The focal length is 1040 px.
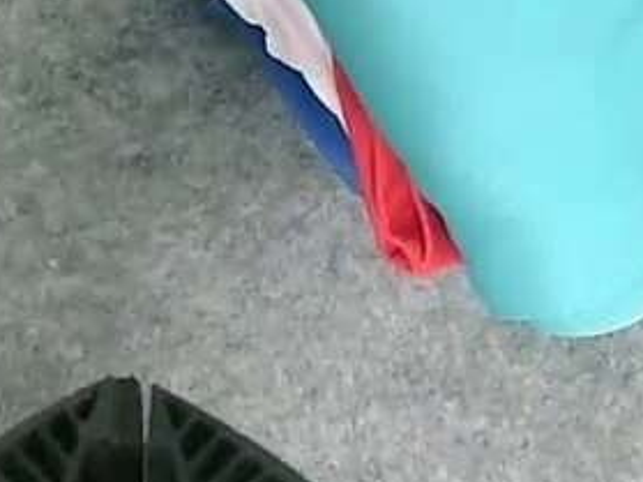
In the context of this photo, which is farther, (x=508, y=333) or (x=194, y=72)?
(x=508, y=333)

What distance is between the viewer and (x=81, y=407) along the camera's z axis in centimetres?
12.8

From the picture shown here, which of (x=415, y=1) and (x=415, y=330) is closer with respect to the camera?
(x=415, y=1)

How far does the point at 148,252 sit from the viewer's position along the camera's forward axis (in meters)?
0.242

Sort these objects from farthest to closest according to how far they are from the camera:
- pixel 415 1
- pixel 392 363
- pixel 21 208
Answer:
pixel 392 363
pixel 21 208
pixel 415 1

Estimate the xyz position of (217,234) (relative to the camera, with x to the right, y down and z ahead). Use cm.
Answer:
(-2.5, -0.2, 24.8)

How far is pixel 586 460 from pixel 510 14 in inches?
5.84

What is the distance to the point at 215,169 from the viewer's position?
0.248m

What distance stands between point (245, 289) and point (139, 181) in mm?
37

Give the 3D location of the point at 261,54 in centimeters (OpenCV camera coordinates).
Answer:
(-1.5, -4.6, 25.3)

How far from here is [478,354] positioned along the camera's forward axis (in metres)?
0.283

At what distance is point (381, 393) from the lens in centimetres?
26.9

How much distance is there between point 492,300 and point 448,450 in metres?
0.085

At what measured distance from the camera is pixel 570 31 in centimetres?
20.1

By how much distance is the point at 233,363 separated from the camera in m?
0.249

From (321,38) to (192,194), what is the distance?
0.051 meters

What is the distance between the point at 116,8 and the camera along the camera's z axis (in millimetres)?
241

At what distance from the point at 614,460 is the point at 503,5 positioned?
0.155 meters

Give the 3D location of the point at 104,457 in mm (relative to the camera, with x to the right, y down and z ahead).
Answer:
(-25, 25, 119)

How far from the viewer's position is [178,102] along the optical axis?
24.6 centimetres

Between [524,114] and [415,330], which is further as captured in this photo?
[415,330]

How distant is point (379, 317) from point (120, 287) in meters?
0.068

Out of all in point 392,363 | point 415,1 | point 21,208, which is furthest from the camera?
point 392,363
